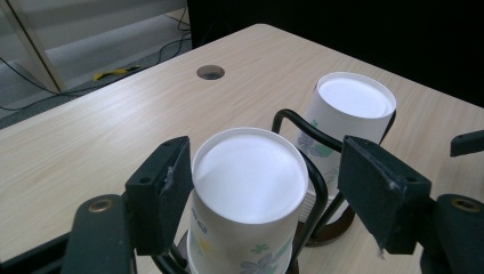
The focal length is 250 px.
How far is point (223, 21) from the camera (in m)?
1.29
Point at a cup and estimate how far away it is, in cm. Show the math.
Location: (249, 171)
Edge pixels: (192, 198), (300, 205)
Size in the image = sqrt((300 - 192)^2 + (205 - 198)^2) = 108 px
Actual size ≈ 3.9 cm
Distance = focal length * actual size / size in the image = 250 * 3.9 / 108 = 9.0 cm
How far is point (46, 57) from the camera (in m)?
1.26
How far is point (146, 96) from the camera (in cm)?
37.9
